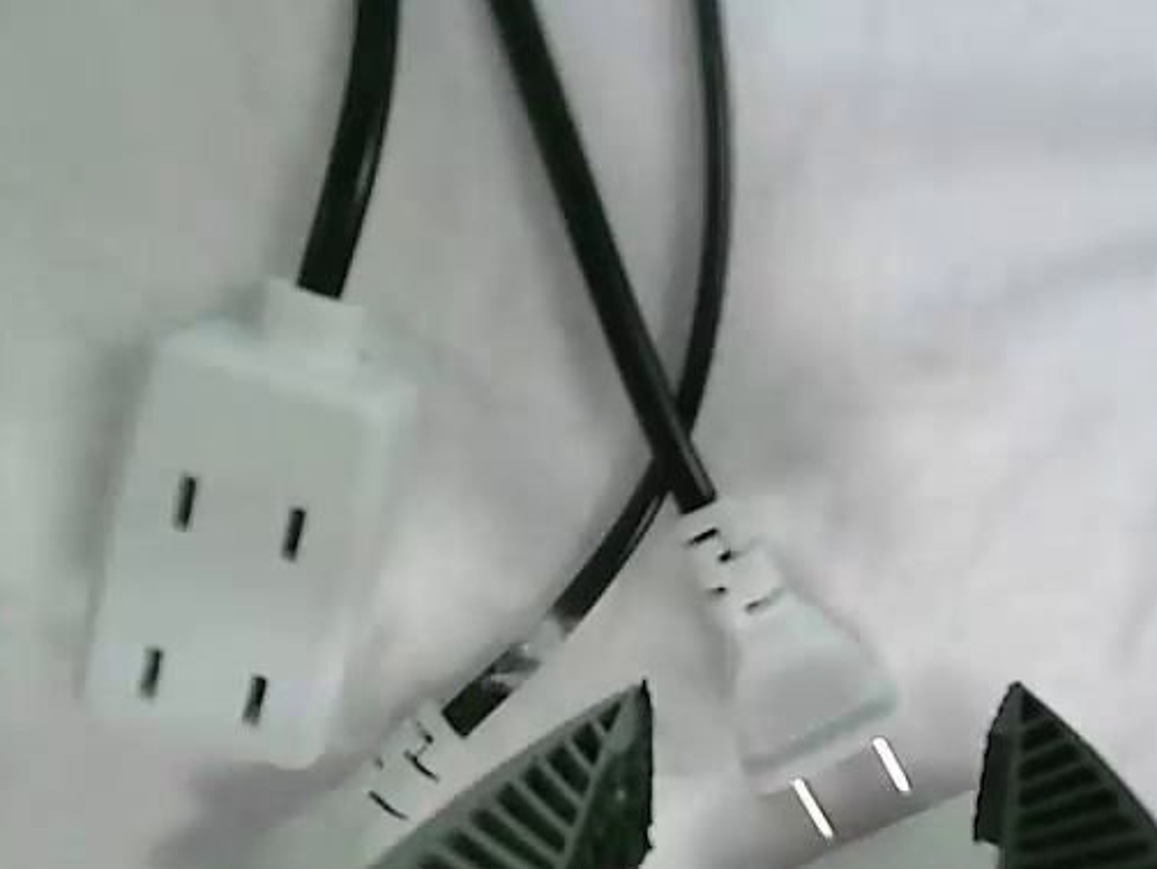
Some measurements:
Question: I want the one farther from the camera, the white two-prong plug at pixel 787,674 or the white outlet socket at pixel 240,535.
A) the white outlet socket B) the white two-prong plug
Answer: B

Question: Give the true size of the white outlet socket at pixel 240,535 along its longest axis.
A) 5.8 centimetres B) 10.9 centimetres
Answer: A

